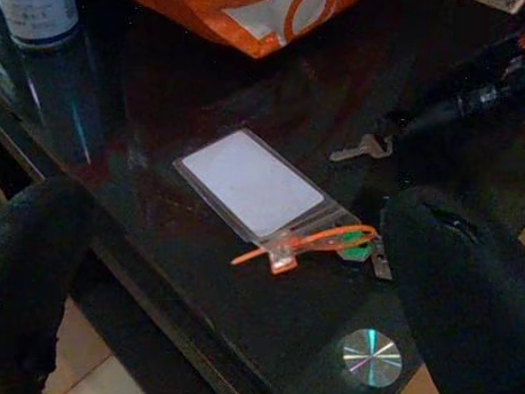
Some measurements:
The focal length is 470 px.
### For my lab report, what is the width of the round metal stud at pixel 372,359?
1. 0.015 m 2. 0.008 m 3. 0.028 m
3. 0.028 m

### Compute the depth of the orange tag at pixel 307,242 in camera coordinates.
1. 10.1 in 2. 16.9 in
1. 10.1 in

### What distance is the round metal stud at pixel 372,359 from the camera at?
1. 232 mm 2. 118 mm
1. 232 mm

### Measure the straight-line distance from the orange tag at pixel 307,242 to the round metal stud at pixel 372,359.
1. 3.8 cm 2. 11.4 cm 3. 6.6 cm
3. 6.6 cm

